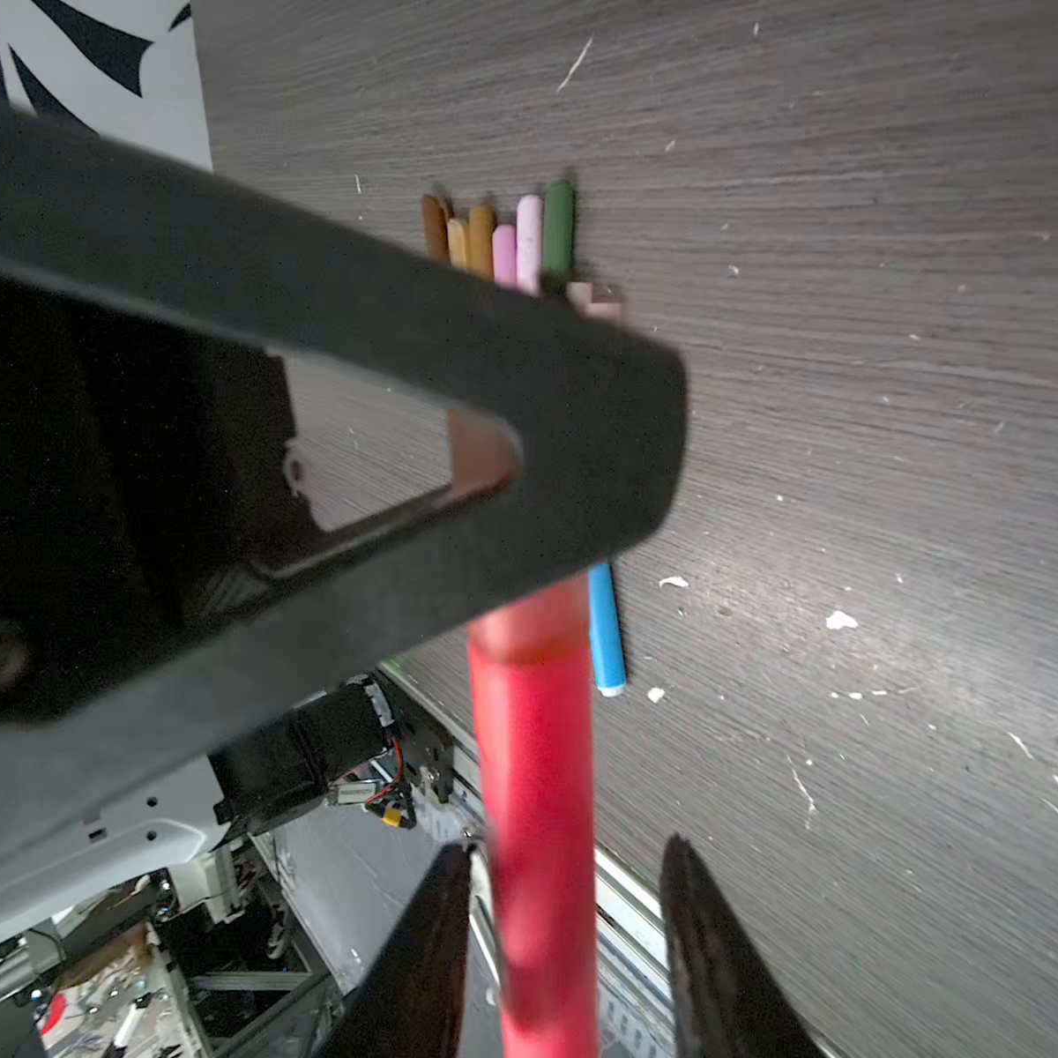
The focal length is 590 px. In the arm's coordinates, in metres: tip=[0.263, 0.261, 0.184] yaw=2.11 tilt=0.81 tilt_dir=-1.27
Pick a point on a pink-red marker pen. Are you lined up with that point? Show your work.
Pink-red marker pen: at (540, 805)
Spot straight below the gripper: (564, 873)
Offset right in the picture: about 0.007 m (measured parallel to the ground, though from here the point appears left of the landing spot)
Offset up in the picture: about 0.024 m
Picture right, in the arm's axes = (cos(yaw), sin(yaw)) = (cos(2.11), sin(2.11)) = (-0.513, 0.858)
Picture up, in the arm's axes = (-sin(yaw), cos(yaw)) = (-0.858, -0.513)
Move = offset right * picture right + offset up * picture up = 0.007 * (-0.513, 0.858) + 0.024 * (-0.858, -0.513) = (-0.024, -0.006) m
Goal = tip + move = (0.263, 0.261) + (-0.024, -0.006) = (0.239, 0.255) m
Distance to move = sqrt((-0.024)^2 + (-0.006)^2) = 0.025 m
Lined up (within 0.02 m)? 0.025 >= 0.02, so no
